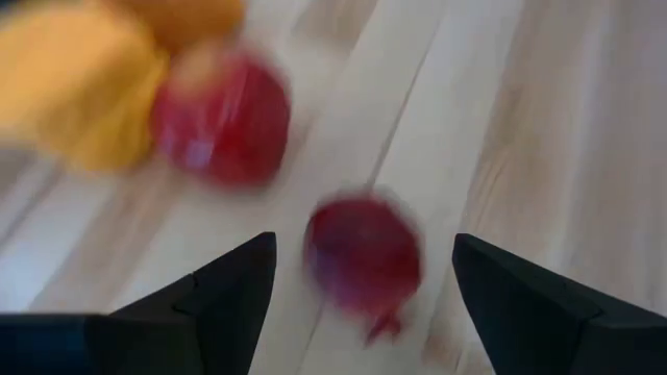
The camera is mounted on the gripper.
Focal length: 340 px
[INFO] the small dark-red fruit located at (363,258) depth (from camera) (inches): 4.5
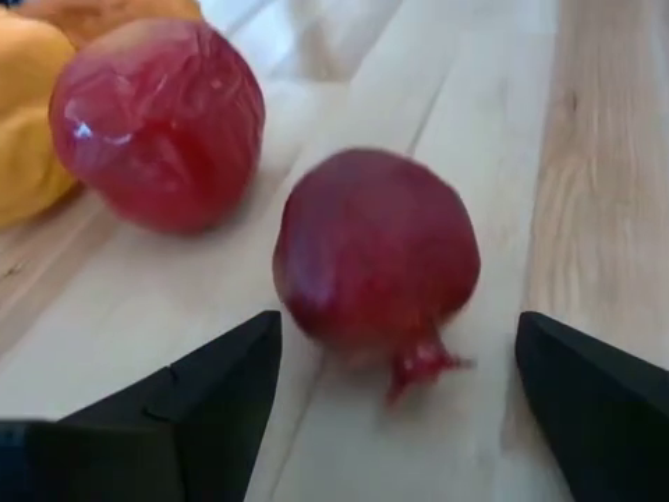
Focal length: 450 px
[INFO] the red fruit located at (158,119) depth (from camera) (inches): 4.9
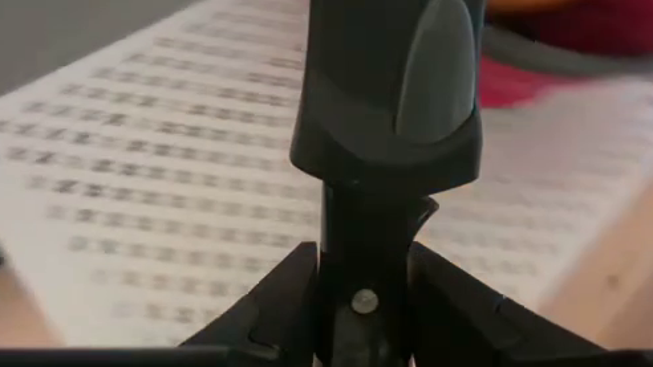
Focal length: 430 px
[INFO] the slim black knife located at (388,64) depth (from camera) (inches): 3.1
